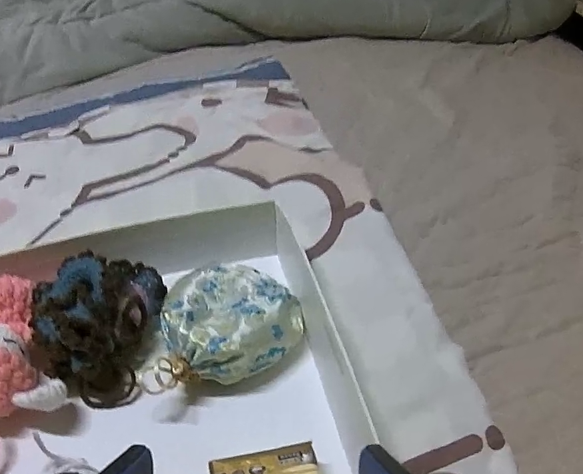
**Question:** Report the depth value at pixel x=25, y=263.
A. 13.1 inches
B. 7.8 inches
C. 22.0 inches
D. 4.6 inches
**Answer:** A

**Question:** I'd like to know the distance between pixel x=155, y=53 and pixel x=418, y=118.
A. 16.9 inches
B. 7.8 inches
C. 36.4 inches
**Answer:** A

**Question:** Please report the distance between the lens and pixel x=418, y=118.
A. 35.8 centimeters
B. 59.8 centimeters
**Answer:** B

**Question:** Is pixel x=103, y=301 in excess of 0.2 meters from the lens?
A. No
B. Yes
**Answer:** B

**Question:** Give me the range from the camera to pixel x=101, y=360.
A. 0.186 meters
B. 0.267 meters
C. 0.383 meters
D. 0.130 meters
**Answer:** B

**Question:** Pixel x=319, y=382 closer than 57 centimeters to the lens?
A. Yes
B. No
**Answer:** A

